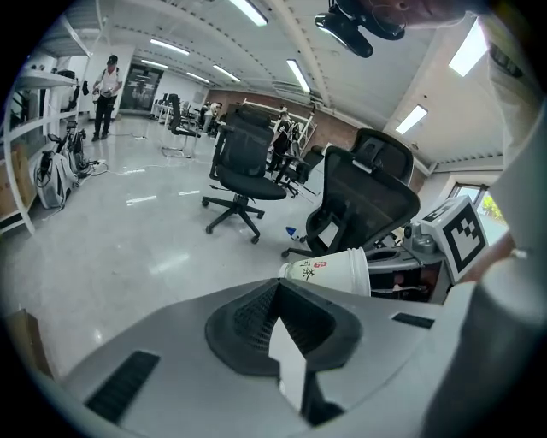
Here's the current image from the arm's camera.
depth at point (285, 100): 3.94 metres.
camera proximity point (308, 167) vs point (382, 292): Point (382, 292).
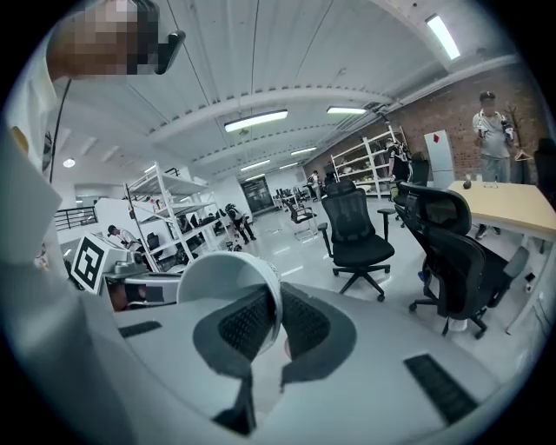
depth at point (393, 270): 1.11 metres.
camera proximity point (274, 258) vs point (325, 118): Point (274, 258).
